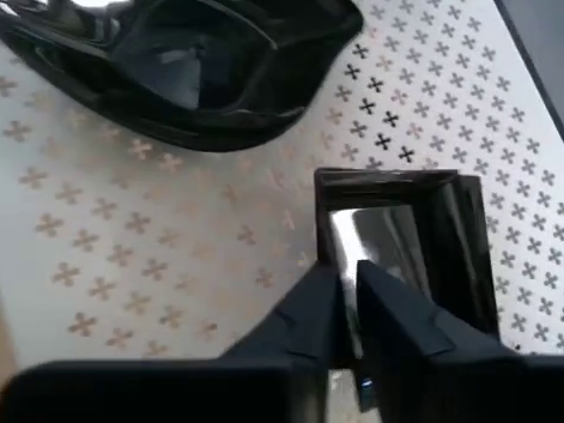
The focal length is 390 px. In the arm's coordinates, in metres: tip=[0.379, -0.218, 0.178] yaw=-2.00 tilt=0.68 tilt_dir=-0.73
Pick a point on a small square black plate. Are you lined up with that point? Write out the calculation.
Small square black plate: pixel (406, 248)
Spot straight below the gripper: (321, 282)
Offset right in the image ≈ 0.024 m
Offset up in the image ≈ 0.010 m
Image right, in the arm's axes = (cos(yaw), sin(yaw)) = (cos(-2.00), sin(-2.00)) = (-0.416, -0.909)
Image up, in the arm's axes = (-sin(yaw), cos(yaw)) = (0.909, -0.416)
Move = offset right × image right + offset up × image up = 0.024 × (-0.416, -0.909) + 0.010 × (0.909, -0.416) = (-0.001, -0.026) m
New position = tip + move = (0.379, -0.218) + (-0.001, -0.026) = (0.378, -0.244) m
Length of the move = √((-0.001)² + (-0.026)²) = 0.026 m
Lined up (within 0.02 m)? 0.026 ≥ 0.02, so no
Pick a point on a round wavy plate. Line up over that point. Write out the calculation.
Round wavy plate: pixel (177, 64)
Spot straight below the gripper: (321, 282)
Offset right in the image ≈ -0.053 m
Offset up in the image ≈ 0.063 m
Image right, in the arm's axes = (cos(yaw), sin(yaw)) = (cos(-2.00), sin(-2.00)) = (-0.416, -0.909)
Image up, in the arm's axes = (-sin(yaw), cos(yaw)) = (0.909, -0.416)
Move = offset right × image right + offset up × image up = -0.053 × (-0.416, -0.909) + 0.063 × (0.909, -0.416) = (0.079, 0.022) m
New position = tip + move = (0.379, -0.218) + (0.079, 0.022) = (0.458, -0.196) m
Length of the move = √(0.079² + 0.022²) = 0.082 m
Lined up before moving (within 0.02 m)? 0.082 ≥ 0.02, so no
